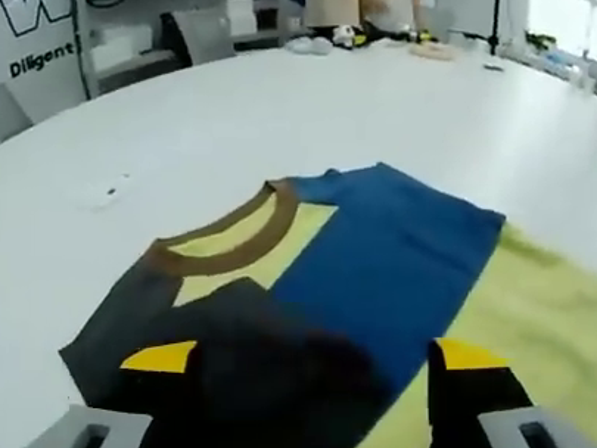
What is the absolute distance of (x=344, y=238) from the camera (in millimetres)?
241

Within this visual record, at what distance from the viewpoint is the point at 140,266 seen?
0.722 ft

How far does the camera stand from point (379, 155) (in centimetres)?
35.2

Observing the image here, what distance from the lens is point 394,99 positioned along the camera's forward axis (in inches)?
20.73

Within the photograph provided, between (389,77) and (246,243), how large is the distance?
61.3 centimetres

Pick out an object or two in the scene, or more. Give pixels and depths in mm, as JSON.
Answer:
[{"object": "dark grey sleeve", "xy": [255, 392], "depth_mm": 146}, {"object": "brown collar", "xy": [221, 245], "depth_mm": 238}]

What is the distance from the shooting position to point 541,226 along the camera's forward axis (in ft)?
0.799

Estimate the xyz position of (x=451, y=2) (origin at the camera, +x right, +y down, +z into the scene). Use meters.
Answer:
(2.293, -3.335, 3.424)

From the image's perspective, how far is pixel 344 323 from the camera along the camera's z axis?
0.183m

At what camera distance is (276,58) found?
0.871 m

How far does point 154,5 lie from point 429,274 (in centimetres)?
272.3

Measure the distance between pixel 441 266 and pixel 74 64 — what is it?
102.22 inches

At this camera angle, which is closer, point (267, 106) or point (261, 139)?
point (261, 139)

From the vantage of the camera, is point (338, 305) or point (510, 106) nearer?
point (338, 305)

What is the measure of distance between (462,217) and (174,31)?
180.8cm

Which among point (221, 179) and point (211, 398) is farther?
point (221, 179)

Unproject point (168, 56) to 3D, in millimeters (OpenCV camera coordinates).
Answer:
(-837, -1044, 1658)

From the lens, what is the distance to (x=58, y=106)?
5.577 feet
